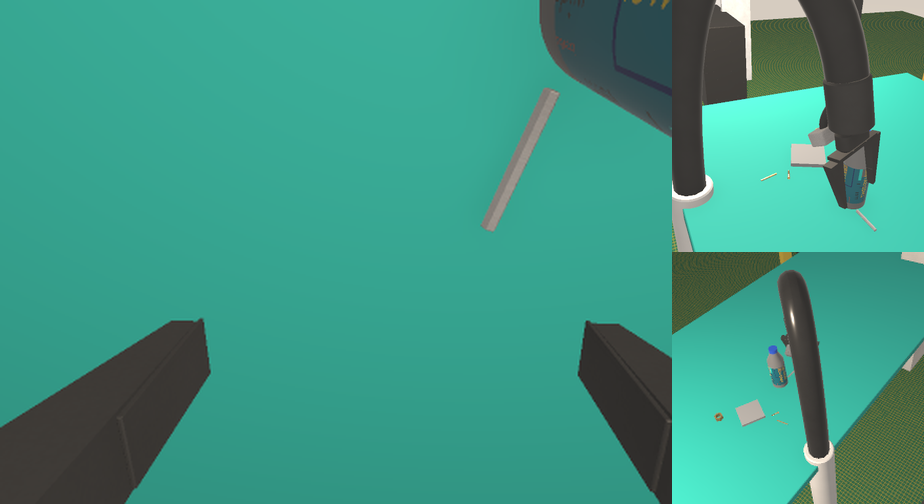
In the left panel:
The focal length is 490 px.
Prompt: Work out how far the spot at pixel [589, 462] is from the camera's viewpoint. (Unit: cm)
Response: approx. 26.7cm

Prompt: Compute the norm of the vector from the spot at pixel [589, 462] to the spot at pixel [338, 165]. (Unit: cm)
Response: approx. 22.8cm

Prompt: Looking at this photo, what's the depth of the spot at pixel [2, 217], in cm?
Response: approx. 20.1cm

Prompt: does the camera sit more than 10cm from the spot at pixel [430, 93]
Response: yes

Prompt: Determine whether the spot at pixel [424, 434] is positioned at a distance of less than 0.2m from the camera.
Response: no

